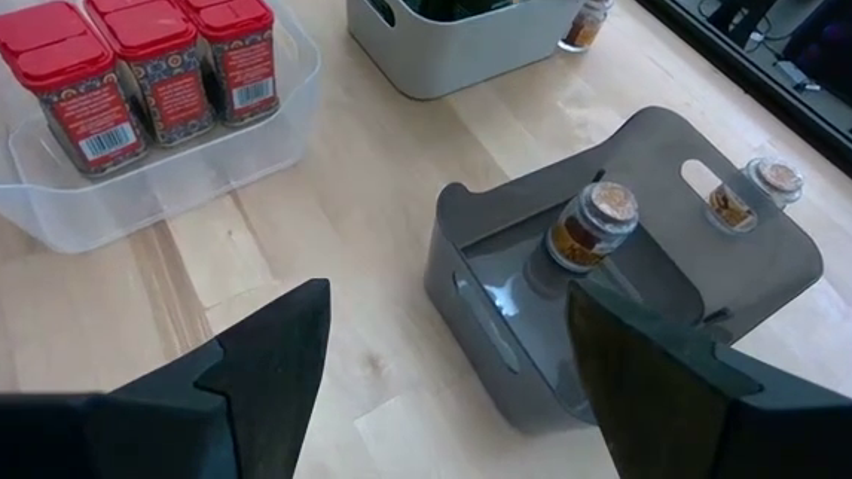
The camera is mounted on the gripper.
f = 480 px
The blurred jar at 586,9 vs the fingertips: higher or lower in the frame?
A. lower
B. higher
B. higher

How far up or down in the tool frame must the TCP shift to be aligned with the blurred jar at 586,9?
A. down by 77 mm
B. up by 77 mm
B. up by 77 mm

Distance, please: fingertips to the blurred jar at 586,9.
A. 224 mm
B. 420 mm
B. 420 mm

